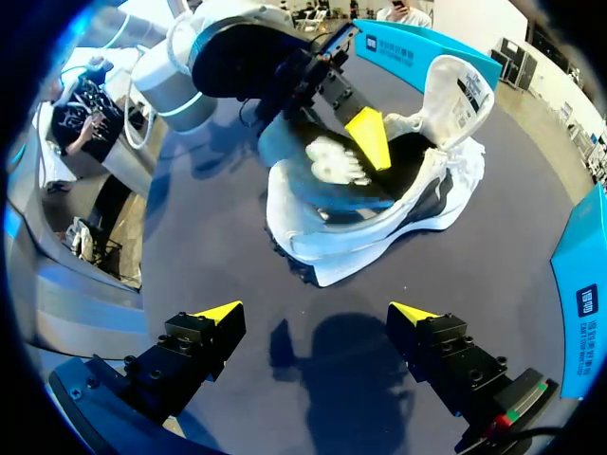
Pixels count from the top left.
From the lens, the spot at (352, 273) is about 19.6 cm away.
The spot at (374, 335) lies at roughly 17.3 cm from the camera.
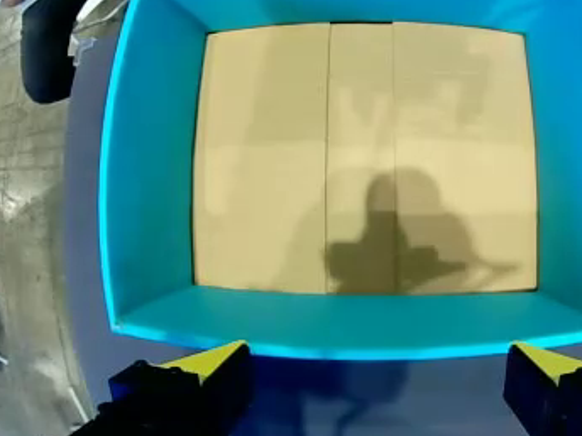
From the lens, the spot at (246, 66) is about 36.0 cm away.
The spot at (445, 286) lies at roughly 31.4 cm from the camera.
